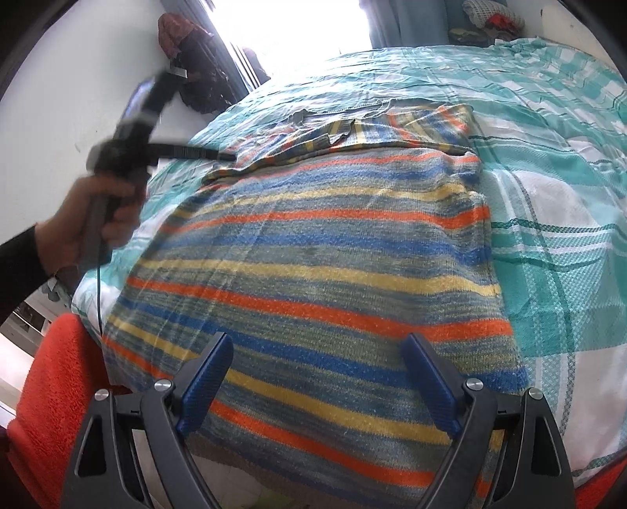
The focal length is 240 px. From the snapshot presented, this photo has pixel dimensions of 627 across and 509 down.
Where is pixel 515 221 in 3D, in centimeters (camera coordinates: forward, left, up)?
(12.6, -14.1, 3.4)

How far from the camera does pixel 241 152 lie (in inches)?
14.45

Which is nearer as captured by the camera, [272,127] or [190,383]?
[190,383]

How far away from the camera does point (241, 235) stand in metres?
0.203

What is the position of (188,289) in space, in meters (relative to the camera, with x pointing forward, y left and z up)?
(0.185, 0.109, -0.017)

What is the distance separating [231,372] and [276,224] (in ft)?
0.393

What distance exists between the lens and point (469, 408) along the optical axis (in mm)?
58

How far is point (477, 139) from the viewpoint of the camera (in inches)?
8.27

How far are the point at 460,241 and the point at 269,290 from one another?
0.420ft

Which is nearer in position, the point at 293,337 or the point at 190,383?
the point at 190,383

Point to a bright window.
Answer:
(313, 31)

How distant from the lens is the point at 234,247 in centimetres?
19.4

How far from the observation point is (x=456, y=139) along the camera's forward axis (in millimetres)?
205

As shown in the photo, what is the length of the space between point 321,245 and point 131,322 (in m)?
0.210

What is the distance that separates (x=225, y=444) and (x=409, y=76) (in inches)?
28.67

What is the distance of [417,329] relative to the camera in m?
0.113

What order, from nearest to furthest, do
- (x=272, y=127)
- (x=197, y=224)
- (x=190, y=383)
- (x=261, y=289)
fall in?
(x=190, y=383), (x=261, y=289), (x=197, y=224), (x=272, y=127)

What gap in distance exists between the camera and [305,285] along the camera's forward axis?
0.151 metres

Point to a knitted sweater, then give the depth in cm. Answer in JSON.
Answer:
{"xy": [313, 266], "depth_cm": 15.7}
